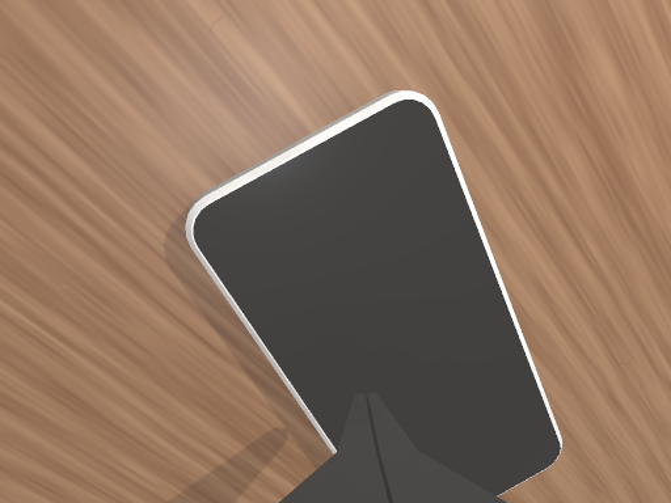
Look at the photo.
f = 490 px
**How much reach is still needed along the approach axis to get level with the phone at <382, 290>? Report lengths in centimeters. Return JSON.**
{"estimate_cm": 1.2}

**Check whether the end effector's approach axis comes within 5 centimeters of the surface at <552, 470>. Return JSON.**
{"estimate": false}

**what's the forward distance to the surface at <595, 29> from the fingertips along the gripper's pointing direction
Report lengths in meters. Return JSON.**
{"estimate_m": 0.022}

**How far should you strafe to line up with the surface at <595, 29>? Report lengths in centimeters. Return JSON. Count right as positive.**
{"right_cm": 6.6}

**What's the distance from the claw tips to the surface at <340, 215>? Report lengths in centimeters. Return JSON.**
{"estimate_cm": 5.3}

